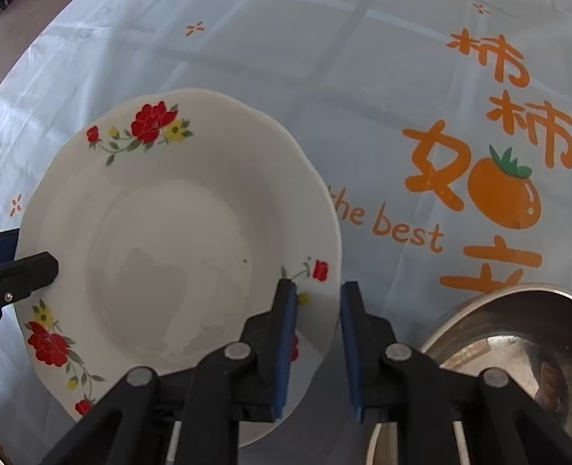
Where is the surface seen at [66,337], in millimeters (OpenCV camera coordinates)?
(-118, 58, 136)

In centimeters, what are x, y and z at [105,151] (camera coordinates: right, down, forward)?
(-10.2, -4.3, 15.6)

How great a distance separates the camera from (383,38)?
0.682 ft

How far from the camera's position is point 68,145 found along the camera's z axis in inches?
5.84

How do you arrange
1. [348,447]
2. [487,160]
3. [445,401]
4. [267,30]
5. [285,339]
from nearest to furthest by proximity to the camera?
[445,401] → [285,339] → [348,447] → [487,160] → [267,30]

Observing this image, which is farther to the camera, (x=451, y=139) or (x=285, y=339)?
(x=451, y=139)

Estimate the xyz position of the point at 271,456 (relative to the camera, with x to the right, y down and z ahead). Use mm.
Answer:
(-11, 120, 142)

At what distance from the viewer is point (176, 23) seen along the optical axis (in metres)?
0.236

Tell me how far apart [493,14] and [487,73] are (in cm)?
10.3

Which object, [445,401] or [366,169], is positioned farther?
[366,169]

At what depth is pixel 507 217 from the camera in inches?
6.39

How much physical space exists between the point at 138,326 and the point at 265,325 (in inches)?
3.60

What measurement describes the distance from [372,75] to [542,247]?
164mm

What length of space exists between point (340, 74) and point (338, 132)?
50mm

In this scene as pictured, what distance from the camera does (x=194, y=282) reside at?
0.154 m

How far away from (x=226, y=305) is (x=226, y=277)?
1.3 cm

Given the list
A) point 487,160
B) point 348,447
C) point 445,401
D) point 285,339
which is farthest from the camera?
point 487,160

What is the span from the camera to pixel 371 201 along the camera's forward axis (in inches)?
6.85

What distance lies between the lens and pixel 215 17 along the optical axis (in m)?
0.232

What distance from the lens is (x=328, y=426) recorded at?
144mm

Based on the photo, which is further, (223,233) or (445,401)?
(223,233)

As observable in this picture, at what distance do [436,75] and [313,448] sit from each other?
254 mm

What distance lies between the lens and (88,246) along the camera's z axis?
15.9 centimetres
